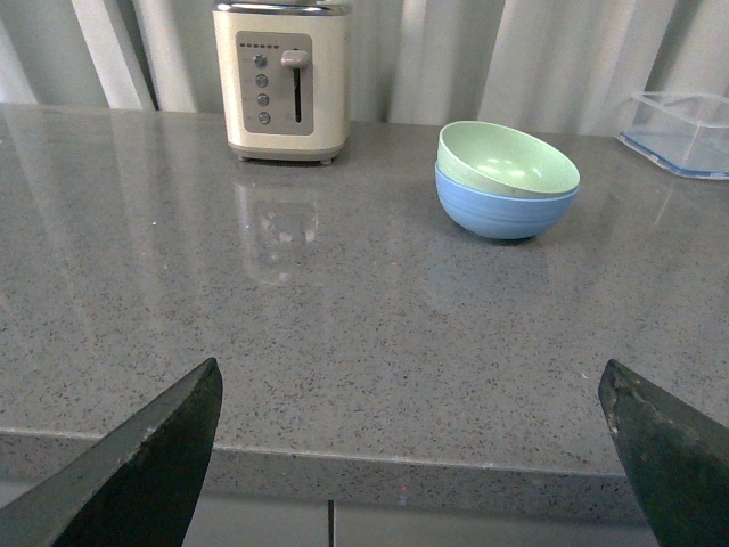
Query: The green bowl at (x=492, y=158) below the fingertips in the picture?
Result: no
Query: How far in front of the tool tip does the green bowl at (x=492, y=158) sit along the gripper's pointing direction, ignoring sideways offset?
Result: 40.3 cm
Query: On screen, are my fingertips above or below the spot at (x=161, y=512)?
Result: above
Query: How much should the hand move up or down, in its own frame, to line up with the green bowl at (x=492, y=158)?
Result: 6.0 cm down
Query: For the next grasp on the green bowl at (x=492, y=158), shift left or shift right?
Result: right
